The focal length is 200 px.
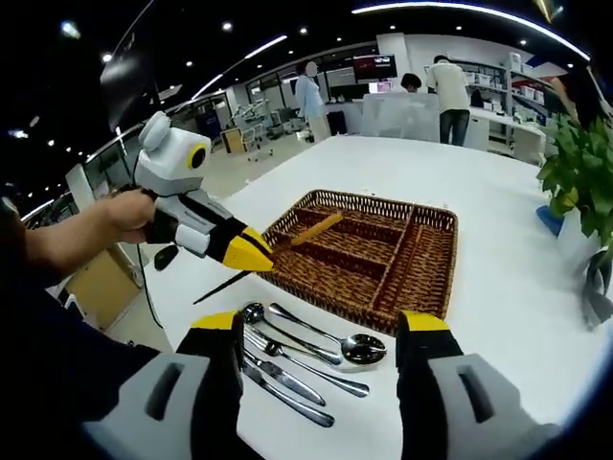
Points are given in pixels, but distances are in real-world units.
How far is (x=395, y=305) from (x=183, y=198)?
313 mm

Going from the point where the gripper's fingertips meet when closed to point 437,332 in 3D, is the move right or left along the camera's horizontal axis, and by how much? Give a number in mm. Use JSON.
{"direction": "right", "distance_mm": 45}

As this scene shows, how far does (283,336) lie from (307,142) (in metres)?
4.100

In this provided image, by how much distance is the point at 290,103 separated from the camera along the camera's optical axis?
512.2 centimetres

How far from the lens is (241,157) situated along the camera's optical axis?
414.0 centimetres

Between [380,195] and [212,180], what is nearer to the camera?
[380,195]

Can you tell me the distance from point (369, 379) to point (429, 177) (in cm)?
57.2

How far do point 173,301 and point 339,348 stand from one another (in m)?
0.379

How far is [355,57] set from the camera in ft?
7.097

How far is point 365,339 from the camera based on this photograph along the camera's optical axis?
227 millimetres

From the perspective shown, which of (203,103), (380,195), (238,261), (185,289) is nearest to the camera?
(238,261)

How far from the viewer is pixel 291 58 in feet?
13.989

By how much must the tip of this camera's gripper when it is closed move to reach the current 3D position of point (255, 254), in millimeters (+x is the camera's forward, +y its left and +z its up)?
(54, 70, 26)

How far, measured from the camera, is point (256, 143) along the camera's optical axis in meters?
3.914

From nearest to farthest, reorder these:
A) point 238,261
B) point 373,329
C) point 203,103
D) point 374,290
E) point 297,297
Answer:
point 238,261, point 373,329, point 374,290, point 297,297, point 203,103

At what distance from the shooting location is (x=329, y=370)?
0.217 metres

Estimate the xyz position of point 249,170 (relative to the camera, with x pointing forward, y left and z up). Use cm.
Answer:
(330.5, 118.8, 93.1)

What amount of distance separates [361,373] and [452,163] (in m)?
0.740

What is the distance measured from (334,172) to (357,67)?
104.46 inches

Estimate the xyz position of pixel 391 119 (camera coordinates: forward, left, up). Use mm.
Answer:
(952, -404, 571)

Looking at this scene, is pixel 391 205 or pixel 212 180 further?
pixel 212 180

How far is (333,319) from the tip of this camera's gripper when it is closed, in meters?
0.179

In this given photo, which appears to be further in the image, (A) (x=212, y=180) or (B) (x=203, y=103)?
(B) (x=203, y=103)

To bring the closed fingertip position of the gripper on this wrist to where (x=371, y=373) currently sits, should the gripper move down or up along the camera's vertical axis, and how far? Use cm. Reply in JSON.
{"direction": "down", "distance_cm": 13.9}

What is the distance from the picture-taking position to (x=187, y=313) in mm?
322

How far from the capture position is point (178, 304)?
345 millimetres

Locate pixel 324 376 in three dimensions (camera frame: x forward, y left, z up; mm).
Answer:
(211, -9, -202)
